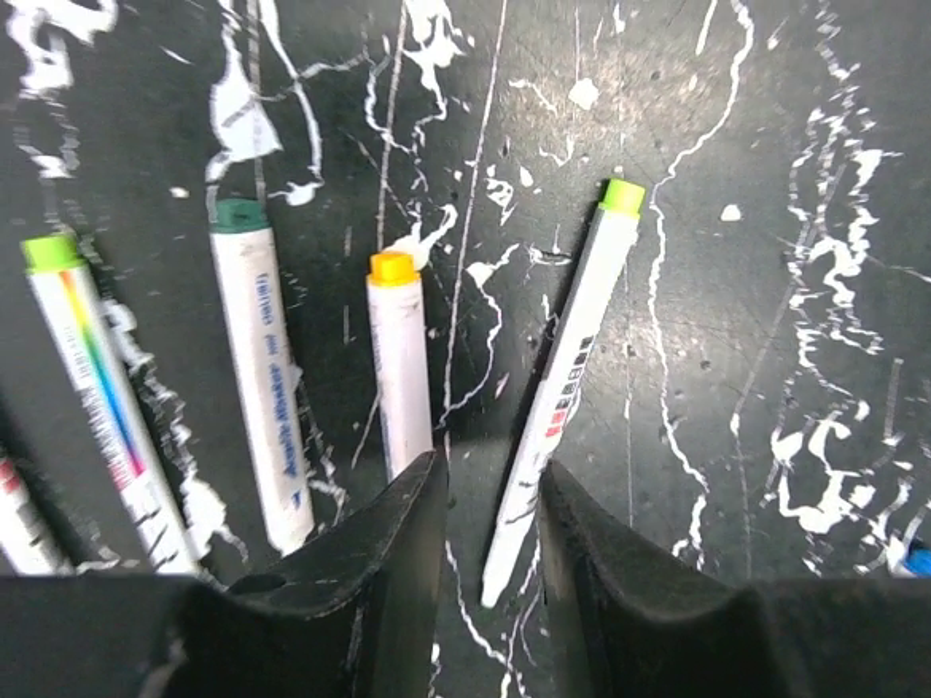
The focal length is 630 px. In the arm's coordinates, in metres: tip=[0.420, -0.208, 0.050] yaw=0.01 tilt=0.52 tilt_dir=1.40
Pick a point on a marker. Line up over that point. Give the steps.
Marker: pixel (613, 229)
Going straight down, the gripper lands at: (482, 417)
Gap right in the picture ≈ 0.032 m
Gap up in the picture ≈ 0.052 m
Picture right, in the arm's axes = (cos(yaw), sin(yaw)) = (cos(0.01), sin(0.01)) = (1.000, 0.010)
Picture up, in the arm's axes = (-sin(yaw), cos(yaw)) = (-0.010, 1.000)
Move = gap right × picture right + gap up × picture up = 0.032 × (1.000, 0.010) + 0.052 × (-0.010, 1.000) = (0.031, 0.052) m
Target = tip + move = (0.420, -0.208) + (0.031, 0.052) = (0.451, -0.156) m
Length of the move = √(0.031² + 0.052²) = 0.061 m
Lined up before the move (within 0.02 m)? 0.061 ≥ 0.02, so no
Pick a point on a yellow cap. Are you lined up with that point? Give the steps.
Yellow cap: pixel (390, 266)
Going straight down, the gripper lands at: (482, 417)
Gap right in the picture ≈ -0.023 m
Gap up in the picture ≈ 0.044 m
Picture right, in the arm's axes = (cos(yaw), sin(yaw)) = (cos(0.01), sin(0.01)) = (1.000, 0.010)
Picture up, in the arm's axes = (-sin(yaw), cos(yaw)) = (-0.010, 1.000)
Move = gap right × picture right + gap up × picture up = -0.023 × (1.000, 0.010) + 0.044 × (-0.010, 1.000) = (-0.023, 0.044) m
Target = tip + move = (0.420, -0.208) + (-0.023, 0.044) = (0.397, -0.164) m
Length of the move = √((-0.023)² + 0.044²) = 0.050 m
Lined up (within 0.02 m)? 0.050 ≥ 0.02, so no
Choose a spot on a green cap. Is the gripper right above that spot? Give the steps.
Green cap: pixel (624, 197)
Going straight down, the gripper lands at: (482, 417)
Gap right in the picture ≈ 0.035 m
Gap up in the picture ≈ 0.060 m
Picture right, in the arm's axes = (cos(yaw), sin(yaw)) = (cos(0.01), sin(0.01)) = (1.000, 0.010)
Picture up, in the arm's axes = (-sin(yaw), cos(yaw)) = (-0.010, 1.000)
Move = gap right × picture right + gap up × picture up = 0.035 × (1.000, 0.010) + 0.060 × (-0.010, 1.000) = (0.034, 0.060) m
Target = tip + move = (0.420, -0.208) + (0.034, 0.060) = (0.454, -0.148) m
Length of the move = √(0.034² + 0.060²) = 0.069 m
Lined up (within 0.02 m)? 0.069 ≥ 0.02, so no
